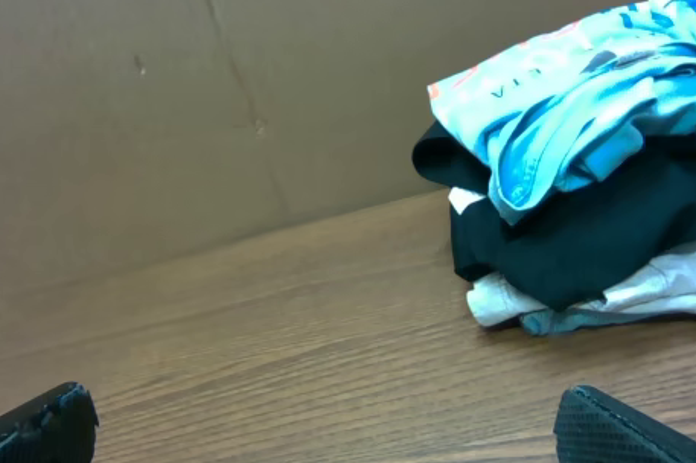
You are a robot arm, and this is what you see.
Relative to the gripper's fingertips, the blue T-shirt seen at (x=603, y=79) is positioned 17.3 centimeters right, 2.9 centimeters up and 24.8 centimeters forward.
